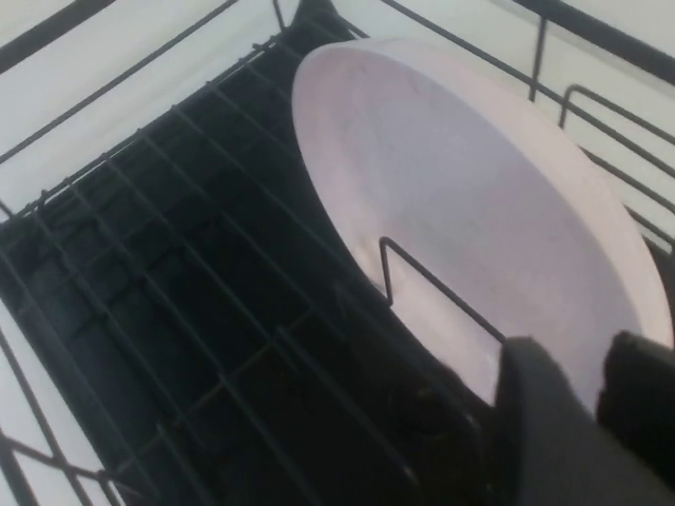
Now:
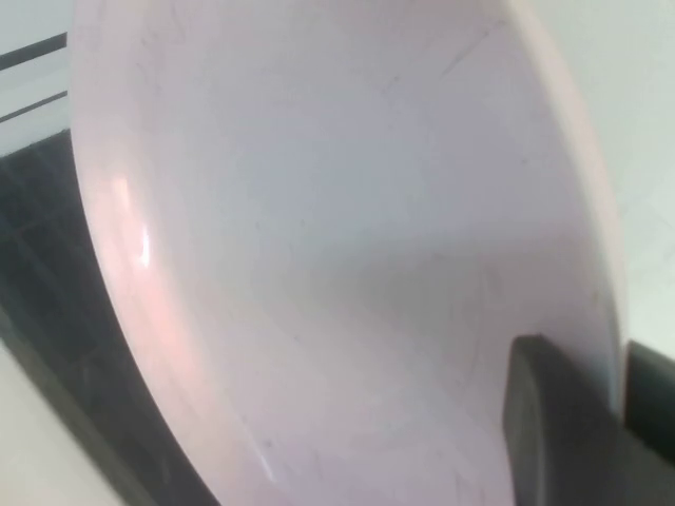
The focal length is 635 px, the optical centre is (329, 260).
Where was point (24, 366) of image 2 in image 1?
[96, 441]
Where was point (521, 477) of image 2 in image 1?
on the gripper
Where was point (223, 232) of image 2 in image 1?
out of view
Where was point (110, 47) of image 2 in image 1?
out of view
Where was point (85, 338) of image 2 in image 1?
[167, 397]
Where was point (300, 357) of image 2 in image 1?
out of view
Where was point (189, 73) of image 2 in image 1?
out of view
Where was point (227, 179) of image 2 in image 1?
out of view
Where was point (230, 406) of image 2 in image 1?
out of view
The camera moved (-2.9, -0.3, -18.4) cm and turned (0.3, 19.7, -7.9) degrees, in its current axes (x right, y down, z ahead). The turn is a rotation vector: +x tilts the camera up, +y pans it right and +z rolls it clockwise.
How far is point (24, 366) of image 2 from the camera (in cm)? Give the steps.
Match in image 1: (96, 441)
Lens distortion: small
Without the rotation = (96, 441) rotated by (-0.3, -19.7, 7.9) degrees = (-233, 428)
Parallax in x = -233 - 24 = -257 px
Pixels from centre = -233 - 329 = -562 px
Depth = (focal length * move right - pixels from centre * move ahead) / parallax = (635 * (-2.9) - (-562) * (-18.4)) / (-257) = (-1841.5 - 10340.8) / (-257) = -12182.3 / (-257) = 47.4 cm
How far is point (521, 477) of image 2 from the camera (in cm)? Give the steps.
Match in image 1: it moves with the camera, so can't triangulate
Estimated depth ~ 10.4 cm
